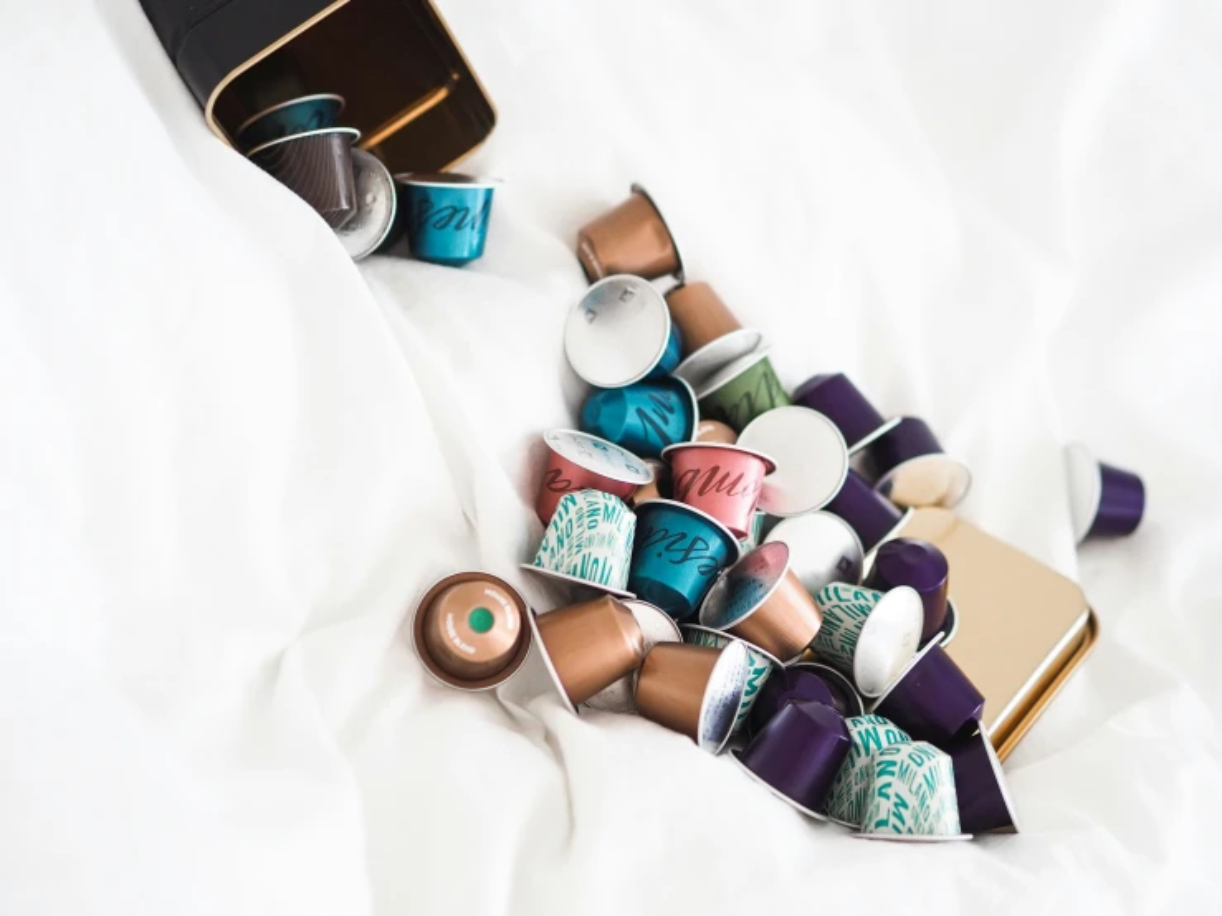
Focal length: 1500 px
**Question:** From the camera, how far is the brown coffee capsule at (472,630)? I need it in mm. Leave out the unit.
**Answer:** 443

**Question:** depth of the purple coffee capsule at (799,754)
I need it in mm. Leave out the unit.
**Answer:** 438

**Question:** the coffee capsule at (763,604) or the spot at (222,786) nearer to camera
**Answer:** spot at (222,786)

